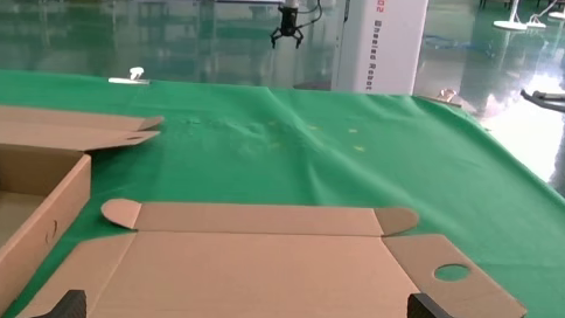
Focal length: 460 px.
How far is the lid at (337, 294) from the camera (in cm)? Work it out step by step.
Actual span: about 34.6 cm
Edges: (43, 286), (515, 300)
Span in pixels = sqrt((515 - 43)^2 + (300 - 286)^2) = 472 px
Distance from the camera = focal length * actual span / span in pixels = 460 * 34.6 / 472 = 33.7 cm
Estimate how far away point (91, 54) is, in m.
3.451
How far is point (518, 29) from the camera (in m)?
4.188
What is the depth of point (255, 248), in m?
0.389
